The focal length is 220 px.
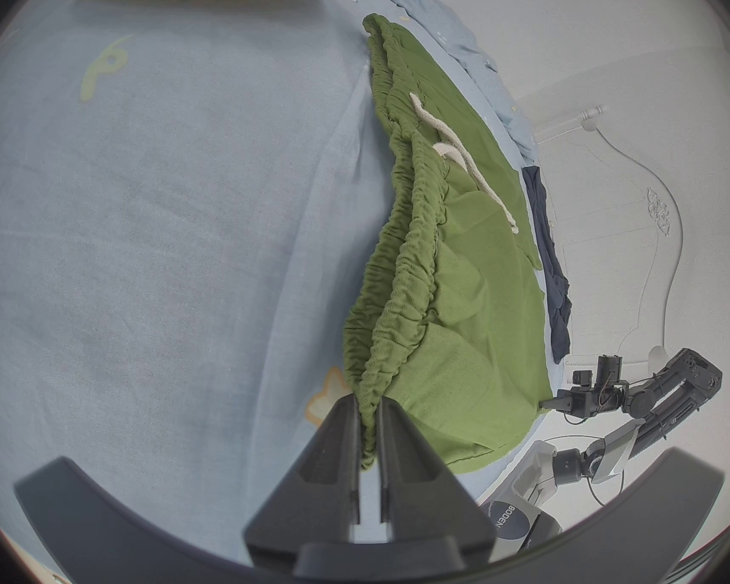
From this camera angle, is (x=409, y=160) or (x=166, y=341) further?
(x=409, y=160)

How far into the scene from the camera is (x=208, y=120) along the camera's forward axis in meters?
0.068

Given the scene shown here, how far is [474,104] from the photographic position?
35.6 cm

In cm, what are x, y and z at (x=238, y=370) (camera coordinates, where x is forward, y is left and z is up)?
(7.2, 4.6, -2.9)

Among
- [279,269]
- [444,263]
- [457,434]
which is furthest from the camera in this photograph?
[457,434]

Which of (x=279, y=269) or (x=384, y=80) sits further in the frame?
(x=384, y=80)

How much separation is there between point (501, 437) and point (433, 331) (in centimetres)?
17.7

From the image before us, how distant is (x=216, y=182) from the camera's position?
2.83 inches

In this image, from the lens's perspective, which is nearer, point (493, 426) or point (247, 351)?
point (247, 351)

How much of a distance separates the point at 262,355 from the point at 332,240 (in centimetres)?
5.9

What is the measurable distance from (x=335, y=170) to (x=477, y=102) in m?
0.546

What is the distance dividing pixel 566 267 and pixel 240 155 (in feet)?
3.896

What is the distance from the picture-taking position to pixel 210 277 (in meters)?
0.070

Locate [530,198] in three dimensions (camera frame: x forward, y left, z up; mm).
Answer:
(540, -503, 281)

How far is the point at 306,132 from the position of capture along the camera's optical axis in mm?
99

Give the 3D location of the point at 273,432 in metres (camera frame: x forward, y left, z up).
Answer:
(0.075, 0.036, -0.056)

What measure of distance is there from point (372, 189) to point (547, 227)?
0.734 metres

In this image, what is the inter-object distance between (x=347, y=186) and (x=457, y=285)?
78 mm

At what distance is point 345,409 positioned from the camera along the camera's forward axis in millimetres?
76

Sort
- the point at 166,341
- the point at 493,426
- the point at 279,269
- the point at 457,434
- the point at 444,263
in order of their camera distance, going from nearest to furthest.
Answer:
the point at 166,341, the point at 279,269, the point at 444,263, the point at 457,434, the point at 493,426

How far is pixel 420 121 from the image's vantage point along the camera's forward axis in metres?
0.126

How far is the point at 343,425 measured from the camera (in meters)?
0.069

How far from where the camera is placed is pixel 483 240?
13.3 centimetres
